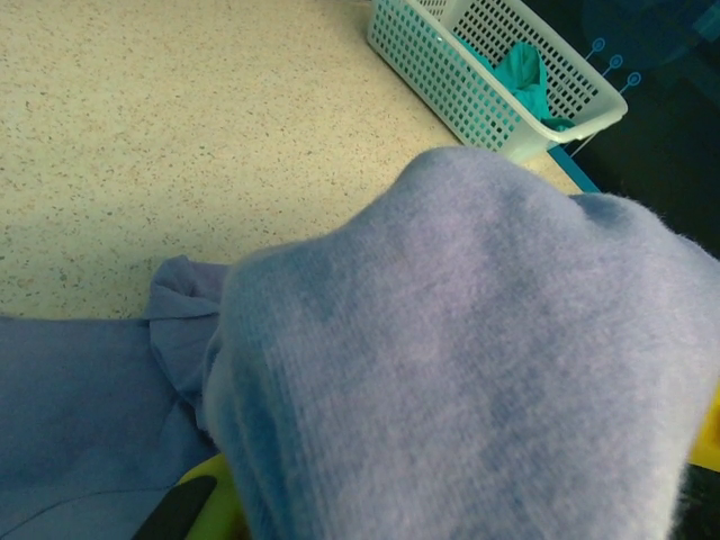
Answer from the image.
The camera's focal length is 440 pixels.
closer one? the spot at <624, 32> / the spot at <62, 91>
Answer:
The spot at <62, 91>
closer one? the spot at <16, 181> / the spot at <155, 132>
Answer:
The spot at <16, 181>
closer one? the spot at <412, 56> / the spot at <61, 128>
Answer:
The spot at <61, 128>
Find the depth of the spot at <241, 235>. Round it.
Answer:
Around 37 cm
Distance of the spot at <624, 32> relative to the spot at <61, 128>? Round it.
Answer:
Around 69 cm
